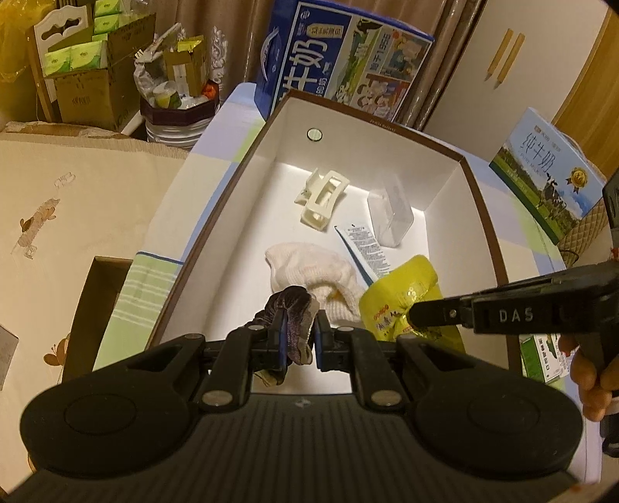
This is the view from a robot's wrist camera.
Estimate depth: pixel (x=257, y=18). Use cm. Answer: 104.4 cm
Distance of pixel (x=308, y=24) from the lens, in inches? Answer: 12.8 in
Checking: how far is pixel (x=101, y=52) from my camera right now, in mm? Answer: 561 mm
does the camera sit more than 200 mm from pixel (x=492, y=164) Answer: Yes
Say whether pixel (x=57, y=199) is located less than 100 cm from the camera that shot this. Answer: Yes
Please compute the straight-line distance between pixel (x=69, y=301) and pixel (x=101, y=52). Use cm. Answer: 72.2 cm
